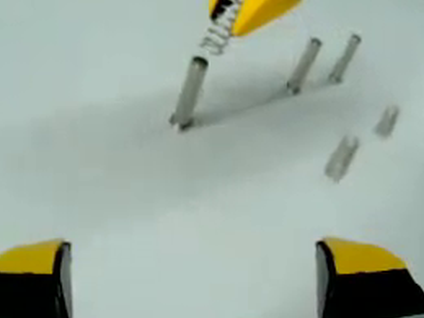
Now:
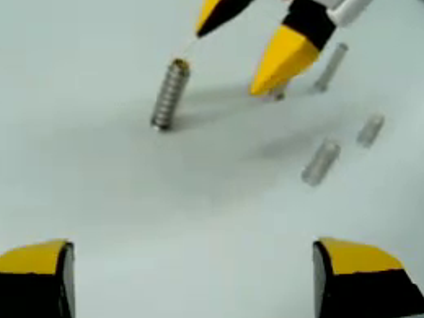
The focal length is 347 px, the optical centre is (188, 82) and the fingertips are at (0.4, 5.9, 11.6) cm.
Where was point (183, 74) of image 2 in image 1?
[202, 71]
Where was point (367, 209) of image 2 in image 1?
[386, 202]
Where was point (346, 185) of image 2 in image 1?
[366, 178]
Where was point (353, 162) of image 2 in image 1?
[371, 154]
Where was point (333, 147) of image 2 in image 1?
[353, 141]
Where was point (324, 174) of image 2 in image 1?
[346, 168]
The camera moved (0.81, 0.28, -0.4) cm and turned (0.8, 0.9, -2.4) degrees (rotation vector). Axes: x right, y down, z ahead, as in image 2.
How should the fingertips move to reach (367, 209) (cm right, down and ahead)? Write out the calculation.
Match in image 1: (386, 202)
Lens distortion: too large to triangulate
Depth ≈ 24.0 cm
Right of the camera ≈ 14.4 cm
Down from the camera ≈ 10.2 cm
From the fingertips = (right, down, depth) - fingertips = (14.4, 10.2, 24.0) - (0.4, 5.9, 11.6) = (14.0, 4.3, 12.4) cm
Between the fingers? no
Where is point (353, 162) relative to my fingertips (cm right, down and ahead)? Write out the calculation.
Match in image 1: (371, 154)
Lens distortion: too large to triangulate
Depth ≈ 28.4 cm
Right of the camera ≈ 14.9 cm
Down from the camera ≈ 7.2 cm
From the fingertips = (right, down, depth) - fingertips = (14.9, 7.2, 28.4) - (0.4, 5.9, 11.6) = (14.5, 1.3, 16.8) cm
Between the fingers? no
